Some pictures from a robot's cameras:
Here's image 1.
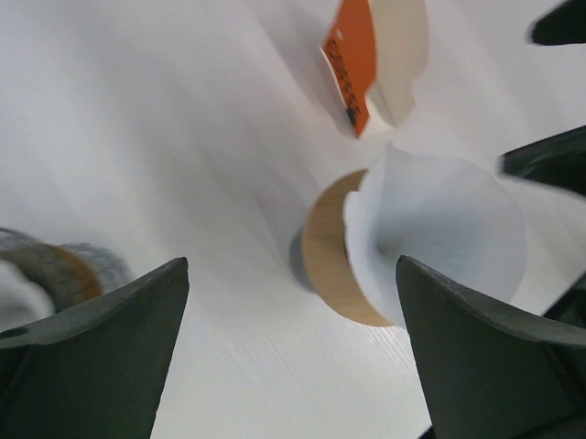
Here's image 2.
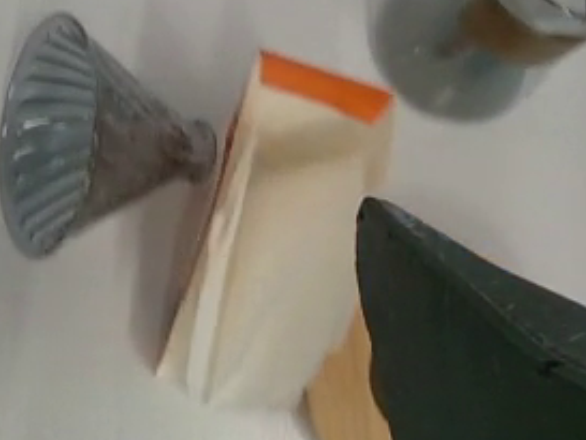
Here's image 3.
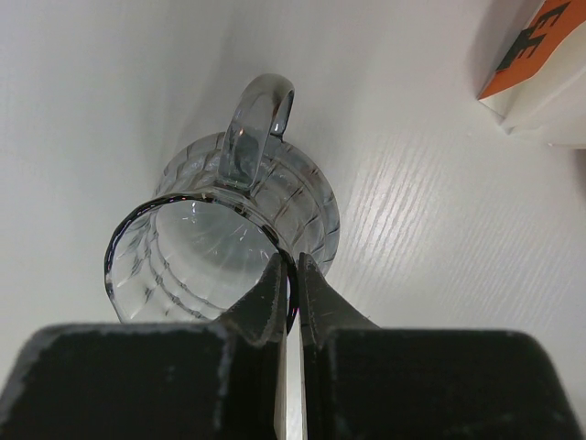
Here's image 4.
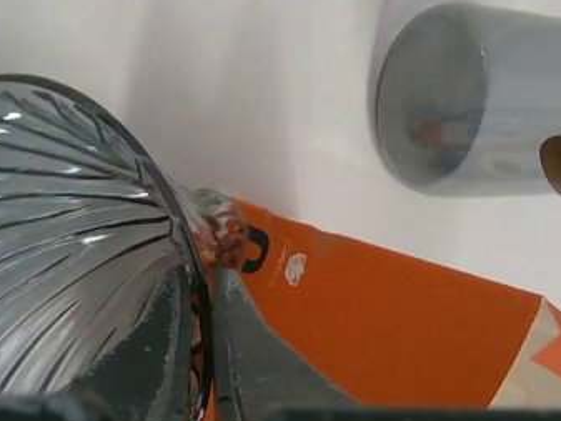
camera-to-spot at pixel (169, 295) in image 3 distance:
17.5 centimetres.
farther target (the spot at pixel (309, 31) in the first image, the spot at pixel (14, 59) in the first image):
The spot at pixel (309, 31) in the first image.
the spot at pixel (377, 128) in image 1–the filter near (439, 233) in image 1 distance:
23.8 centimetres.
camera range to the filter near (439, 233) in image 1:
23.9 centimetres.
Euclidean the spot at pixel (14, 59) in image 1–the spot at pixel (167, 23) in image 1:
15.9 centimetres.
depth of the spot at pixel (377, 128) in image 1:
44.2 centimetres.
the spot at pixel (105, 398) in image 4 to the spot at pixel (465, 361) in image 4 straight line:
10.1 centimetres.
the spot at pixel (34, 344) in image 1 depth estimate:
6.4 centimetres.
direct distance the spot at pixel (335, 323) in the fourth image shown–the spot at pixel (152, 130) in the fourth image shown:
9.3 centimetres.
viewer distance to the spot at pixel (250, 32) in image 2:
44.1 centimetres.
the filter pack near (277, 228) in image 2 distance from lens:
31.5 centimetres.
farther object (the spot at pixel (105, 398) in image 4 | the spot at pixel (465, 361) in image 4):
The spot at pixel (465, 361) in image 4.
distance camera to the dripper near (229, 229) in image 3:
18.4 centimetres.
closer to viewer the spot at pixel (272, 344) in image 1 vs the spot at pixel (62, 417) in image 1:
The spot at pixel (62, 417) in image 1.
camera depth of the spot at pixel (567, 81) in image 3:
15.2 centimetres.
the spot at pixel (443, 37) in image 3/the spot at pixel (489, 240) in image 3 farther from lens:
The spot at pixel (489, 240) in image 3.
